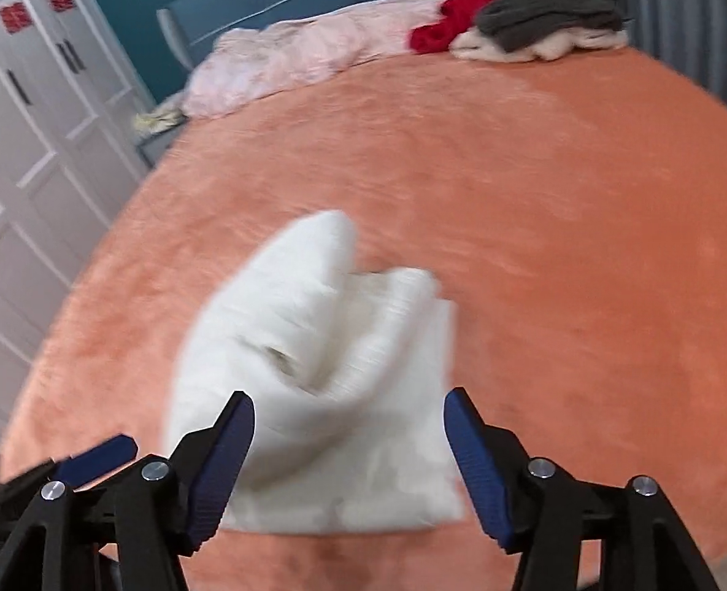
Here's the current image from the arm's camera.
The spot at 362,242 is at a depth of 54.0 cm.
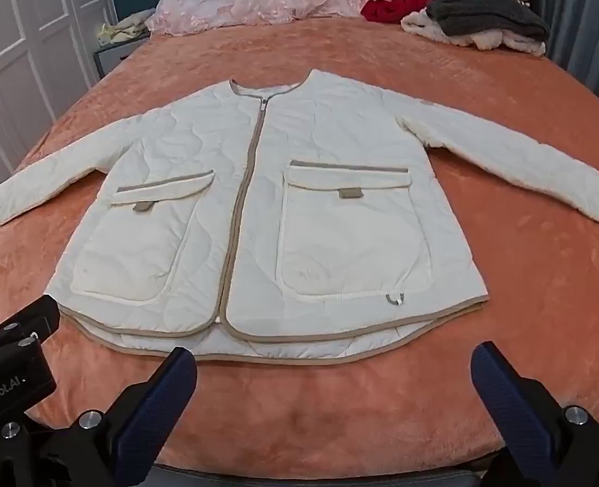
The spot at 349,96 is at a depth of 57.5 cm.
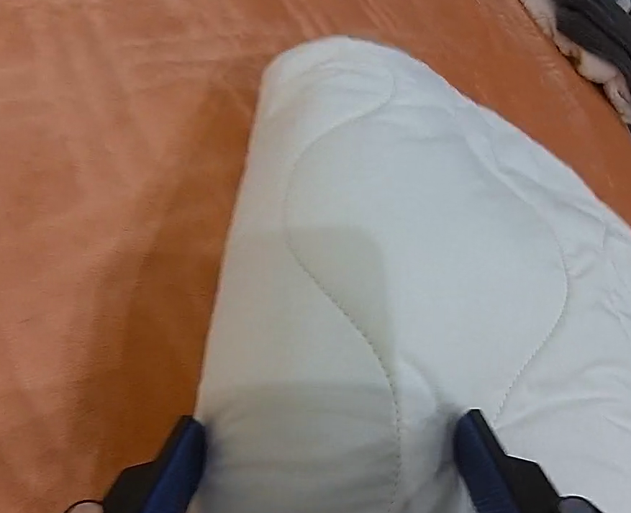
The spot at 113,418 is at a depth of 13.7 cm.
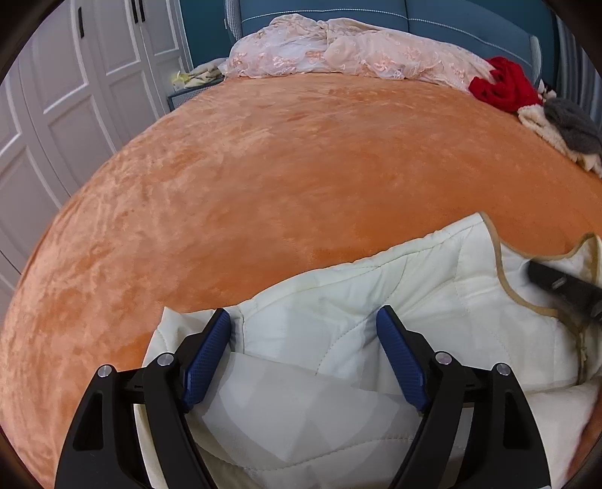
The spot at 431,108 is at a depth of 35.2 cm.
